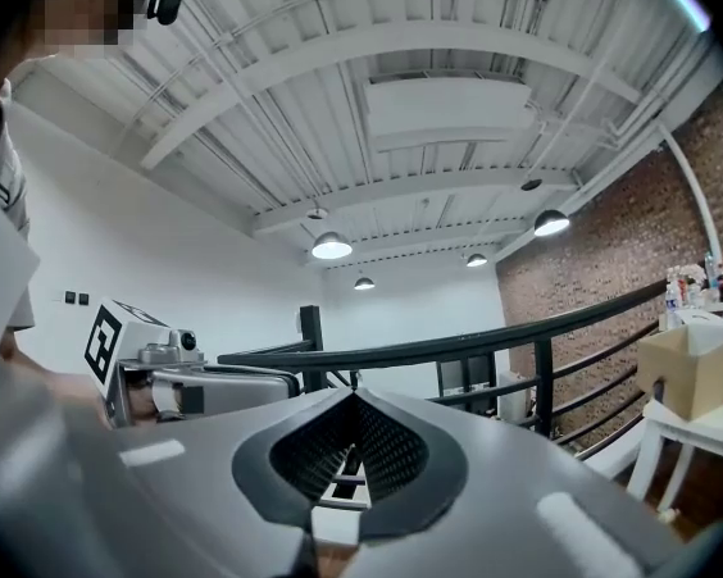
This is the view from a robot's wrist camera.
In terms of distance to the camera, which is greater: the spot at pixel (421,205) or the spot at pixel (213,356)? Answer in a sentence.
The spot at pixel (421,205) is the farther one.
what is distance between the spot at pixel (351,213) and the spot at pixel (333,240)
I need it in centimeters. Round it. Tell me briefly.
roughly 145 centimetres
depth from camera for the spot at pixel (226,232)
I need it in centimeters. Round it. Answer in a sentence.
I'd say 238 centimetres.
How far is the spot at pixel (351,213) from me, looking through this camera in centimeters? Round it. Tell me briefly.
Maybe 340 centimetres.
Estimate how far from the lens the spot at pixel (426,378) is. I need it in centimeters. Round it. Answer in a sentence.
The camera is 556 centimetres from the spot at pixel (426,378).
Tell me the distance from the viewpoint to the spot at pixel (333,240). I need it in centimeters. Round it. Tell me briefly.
220 centimetres or so.
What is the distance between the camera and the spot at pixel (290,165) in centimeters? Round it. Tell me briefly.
Roughly 211 centimetres from the viewpoint.
